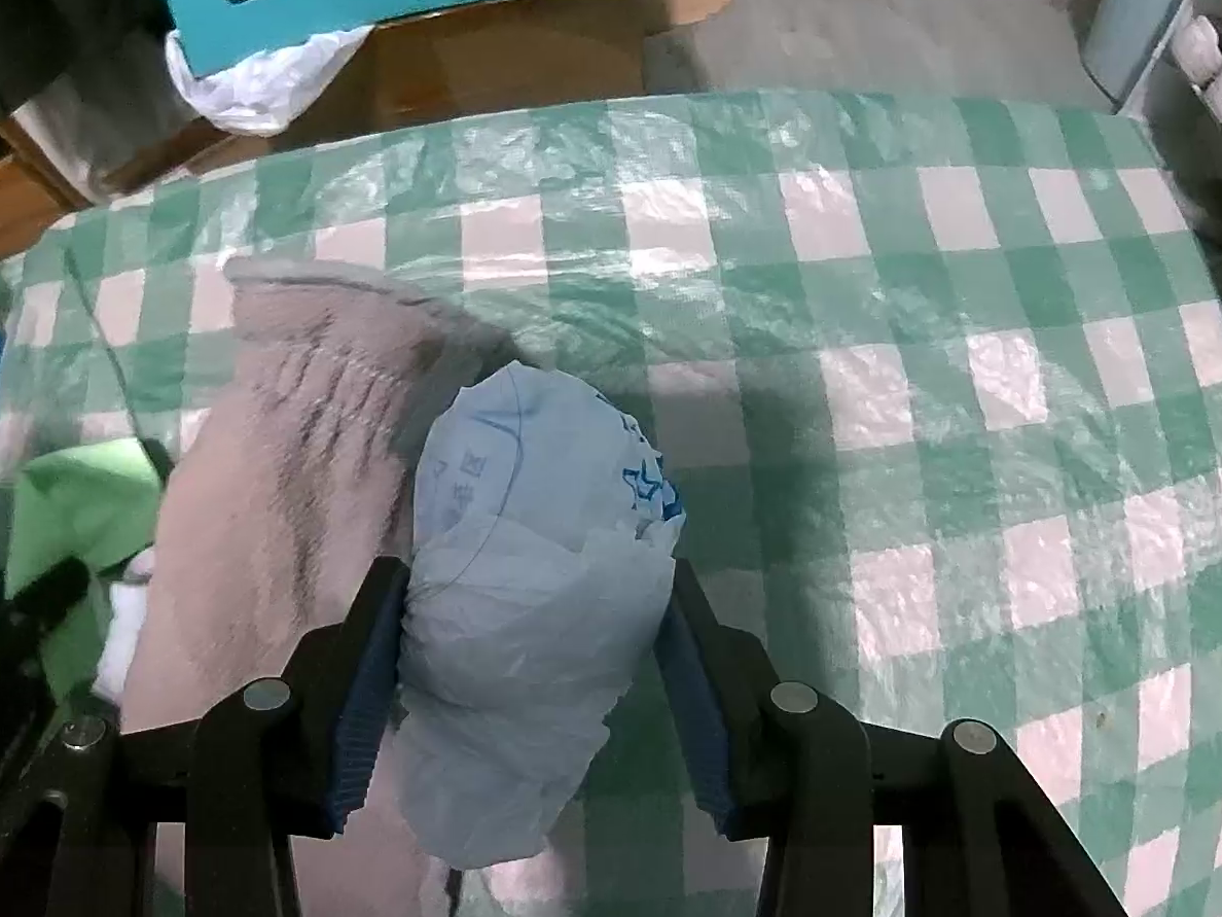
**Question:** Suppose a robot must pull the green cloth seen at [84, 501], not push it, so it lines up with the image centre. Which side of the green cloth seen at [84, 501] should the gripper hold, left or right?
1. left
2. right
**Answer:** 2. right

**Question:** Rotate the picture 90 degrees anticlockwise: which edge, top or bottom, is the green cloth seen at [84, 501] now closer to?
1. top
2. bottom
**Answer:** 2. bottom

